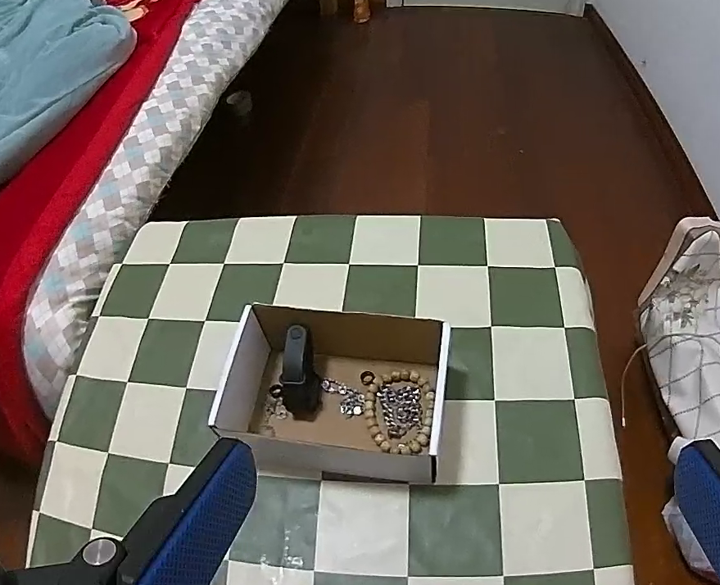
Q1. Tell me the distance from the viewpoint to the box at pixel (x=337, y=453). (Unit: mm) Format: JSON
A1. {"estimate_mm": 369}

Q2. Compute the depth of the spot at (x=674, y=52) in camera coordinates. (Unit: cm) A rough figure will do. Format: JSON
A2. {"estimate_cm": 119}

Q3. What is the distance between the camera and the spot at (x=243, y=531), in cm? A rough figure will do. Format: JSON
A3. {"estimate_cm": 39}

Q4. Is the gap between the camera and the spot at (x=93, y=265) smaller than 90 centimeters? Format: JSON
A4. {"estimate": true}

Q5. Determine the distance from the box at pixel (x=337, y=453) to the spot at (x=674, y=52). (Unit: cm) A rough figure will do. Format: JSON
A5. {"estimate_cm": 151}

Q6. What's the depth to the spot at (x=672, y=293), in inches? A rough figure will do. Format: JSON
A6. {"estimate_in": 29}

